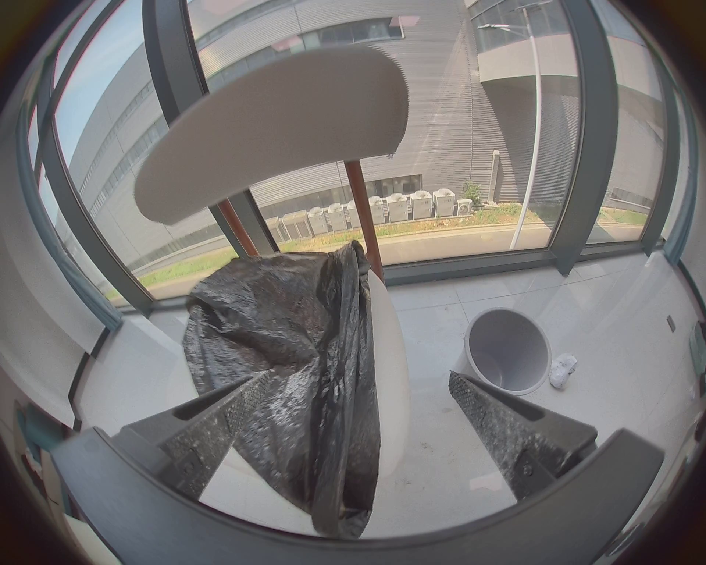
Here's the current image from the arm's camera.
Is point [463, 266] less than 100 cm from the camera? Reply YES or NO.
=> YES
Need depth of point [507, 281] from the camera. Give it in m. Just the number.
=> 0.735
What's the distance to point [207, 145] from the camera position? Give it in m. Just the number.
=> 0.171
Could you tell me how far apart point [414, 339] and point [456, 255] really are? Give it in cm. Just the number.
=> 46.0
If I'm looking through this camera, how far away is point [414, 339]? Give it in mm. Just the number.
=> 659
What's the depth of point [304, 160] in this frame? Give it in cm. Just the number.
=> 21.3
